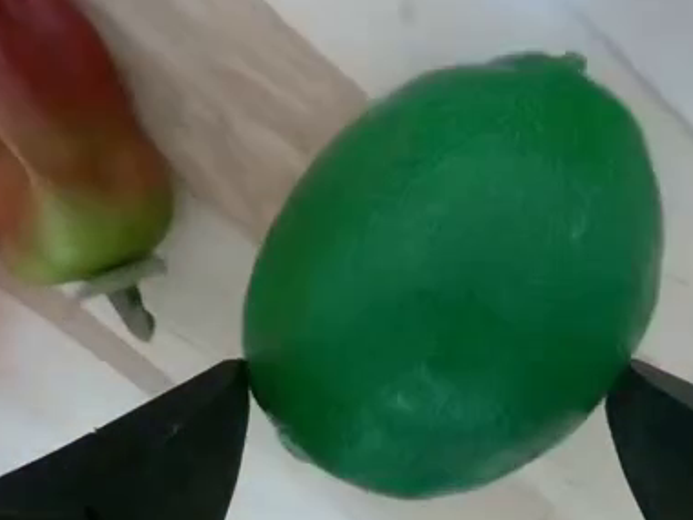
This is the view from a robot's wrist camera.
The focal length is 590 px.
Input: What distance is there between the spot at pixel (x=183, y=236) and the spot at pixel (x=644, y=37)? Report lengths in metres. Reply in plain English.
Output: The estimated distance from the spot at pixel (x=644, y=37) to the spot at pixel (x=183, y=236) is 0.114 metres.
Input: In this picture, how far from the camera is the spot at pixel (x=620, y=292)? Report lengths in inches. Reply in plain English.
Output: Measured from the camera, the spot at pixel (x=620, y=292) is 3.5 inches away.
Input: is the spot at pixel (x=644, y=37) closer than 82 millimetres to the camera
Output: No
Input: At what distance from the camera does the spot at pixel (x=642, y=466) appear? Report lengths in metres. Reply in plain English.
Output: The z-distance from the camera to the spot at pixel (x=642, y=466) is 0.090 metres.
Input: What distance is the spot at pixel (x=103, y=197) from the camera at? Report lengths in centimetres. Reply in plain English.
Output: The estimated depth of the spot at pixel (x=103, y=197) from the camera is 11.8 centimetres.
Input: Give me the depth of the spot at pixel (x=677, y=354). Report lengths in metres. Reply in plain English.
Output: The spot at pixel (x=677, y=354) appears at a camera distance of 0.139 metres.
